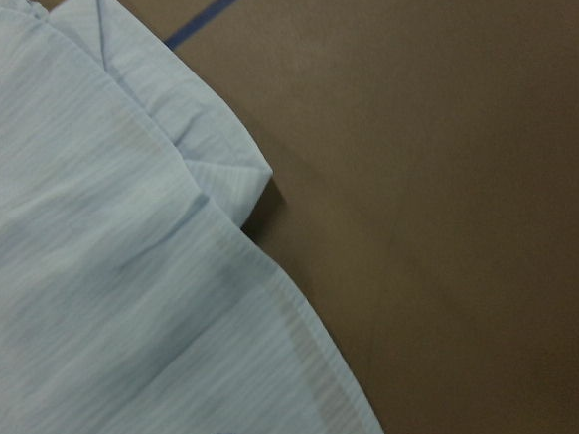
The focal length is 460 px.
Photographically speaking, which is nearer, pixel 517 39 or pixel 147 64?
pixel 517 39

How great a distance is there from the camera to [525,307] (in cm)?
21.0

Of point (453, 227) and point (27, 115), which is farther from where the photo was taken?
point (27, 115)

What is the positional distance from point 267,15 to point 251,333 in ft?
0.61

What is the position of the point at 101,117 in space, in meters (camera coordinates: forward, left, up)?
(0.281, 0.116, 0.062)

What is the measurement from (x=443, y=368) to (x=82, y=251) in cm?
20.0

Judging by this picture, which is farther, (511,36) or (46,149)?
(46,149)

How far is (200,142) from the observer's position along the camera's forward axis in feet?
0.87

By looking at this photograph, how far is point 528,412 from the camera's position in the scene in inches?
7.90

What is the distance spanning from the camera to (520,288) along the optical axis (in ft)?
0.70

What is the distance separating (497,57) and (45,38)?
0.29 metres

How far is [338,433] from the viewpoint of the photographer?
0.703ft

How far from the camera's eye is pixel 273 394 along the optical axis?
0.735 feet

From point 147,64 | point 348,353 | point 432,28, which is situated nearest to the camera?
point 348,353

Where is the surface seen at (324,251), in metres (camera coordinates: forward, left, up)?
(0.236, -0.018, -0.018)

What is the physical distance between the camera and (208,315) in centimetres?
23.9

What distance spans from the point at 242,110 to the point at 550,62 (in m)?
0.16

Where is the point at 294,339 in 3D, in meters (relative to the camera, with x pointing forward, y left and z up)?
(0.228, -0.002, -0.060)

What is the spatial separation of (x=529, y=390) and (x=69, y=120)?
0.29 meters

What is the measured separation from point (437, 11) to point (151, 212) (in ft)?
0.64

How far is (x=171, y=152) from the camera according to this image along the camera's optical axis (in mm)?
264

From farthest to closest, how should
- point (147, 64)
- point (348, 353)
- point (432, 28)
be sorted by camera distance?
1. point (147, 64)
2. point (432, 28)
3. point (348, 353)

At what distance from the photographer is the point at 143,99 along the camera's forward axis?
279 millimetres
